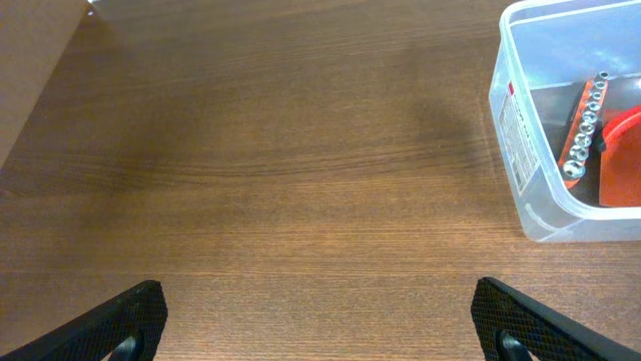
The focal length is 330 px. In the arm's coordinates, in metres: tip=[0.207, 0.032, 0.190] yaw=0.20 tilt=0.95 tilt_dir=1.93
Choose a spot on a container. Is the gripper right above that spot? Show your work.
Container: pixel (568, 39)
Spot straight below the gripper: (373, 330)
Offset right in the picture: about 0.188 m
Offset up in the picture: about 0.226 m
Picture right, in the arm's axes = (cos(yaw), sin(yaw)) = (cos(0.20), sin(0.20)) = (0.980, 0.199)
Picture up, in the arm's axes = (-sin(yaw), cos(yaw)) = (-0.199, 0.980)
Move = offset right * picture right + offset up * picture up = 0.188 * (0.980, 0.199) + 0.226 * (-0.199, 0.980) = (0.139, 0.259) m
Target = tip + move = (0.207, 0.032) + (0.139, 0.259) = (0.346, 0.291) m
Length of the move = sqrt(0.139^2 + 0.259^2) = 0.294 m
Lined up (within 0.02 m)? 0.294 >= 0.02, so no
